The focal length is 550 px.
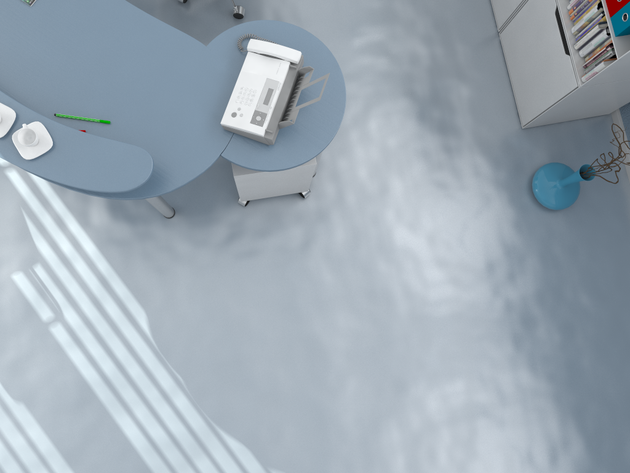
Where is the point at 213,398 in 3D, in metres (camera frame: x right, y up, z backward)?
(-0.50, -0.80, -2.71)

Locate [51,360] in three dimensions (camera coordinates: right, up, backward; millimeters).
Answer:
(-1294, -608, -2677)

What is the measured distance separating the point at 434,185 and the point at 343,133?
1.86ft

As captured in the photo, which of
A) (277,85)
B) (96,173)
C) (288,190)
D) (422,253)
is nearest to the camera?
(96,173)

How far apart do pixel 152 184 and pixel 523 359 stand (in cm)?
206

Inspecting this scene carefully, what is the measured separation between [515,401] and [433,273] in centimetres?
78

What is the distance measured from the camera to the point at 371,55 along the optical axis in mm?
3021

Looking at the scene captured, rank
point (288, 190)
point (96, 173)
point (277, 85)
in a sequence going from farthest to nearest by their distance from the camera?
point (288, 190)
point (277, 85)
point (96, 173)

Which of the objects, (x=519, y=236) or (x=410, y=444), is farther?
(x=519, y=236)

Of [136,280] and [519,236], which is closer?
[136,280]

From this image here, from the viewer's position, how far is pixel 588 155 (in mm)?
3045

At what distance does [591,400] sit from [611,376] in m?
0.17

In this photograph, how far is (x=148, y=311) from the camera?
275 centimetres

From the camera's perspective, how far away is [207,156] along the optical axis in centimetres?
210

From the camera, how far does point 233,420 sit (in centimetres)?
271

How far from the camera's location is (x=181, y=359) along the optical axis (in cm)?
273

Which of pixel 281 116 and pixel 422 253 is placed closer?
pixel 281 116

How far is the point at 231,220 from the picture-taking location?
2.84m

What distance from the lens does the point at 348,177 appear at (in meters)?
2.92

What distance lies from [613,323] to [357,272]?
1.41 m

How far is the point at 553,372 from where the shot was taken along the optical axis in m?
2.87

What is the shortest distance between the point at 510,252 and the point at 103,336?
7.07 ft

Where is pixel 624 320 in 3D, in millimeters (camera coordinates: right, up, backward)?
(1667, -452, -2936)
